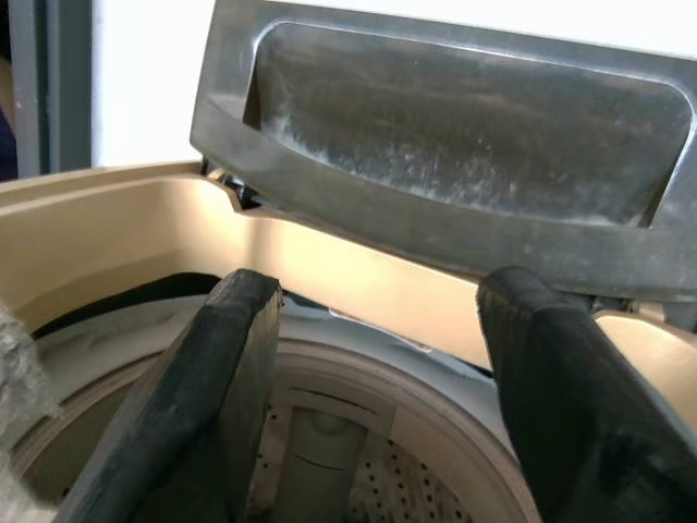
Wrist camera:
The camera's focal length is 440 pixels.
(1) is the camera less than 21 inches away from the surface at 672,355
Solution: yes
(2) Quick one: the drum @ 328,435 or the surface at 545,298, which is farther out from the camera? Reply in plain English.
Solution: My answer is the drum @ 328,435.
(3) Which is at a greater distance from the camera, the surface at 41,194 or the surface at 153,174? Reply in plain English.
Solution: The surface at 153,174 is further away.
(4) How far is the surface at 260,304 from me, looking through this camera? Reply in plain English.
Solution: It's about 3.1 inches away.
(5) Depth-wise, the surface at 111,108 or the surface at 439,97: which comes first? Reply in plain English.
Solution: The surface at 439,97 is closer to the camera.
(6) distance the surface at 260,304 and the drum @ 328,435
Reply in plain English.
Solution: Approximately 14.0 inches.
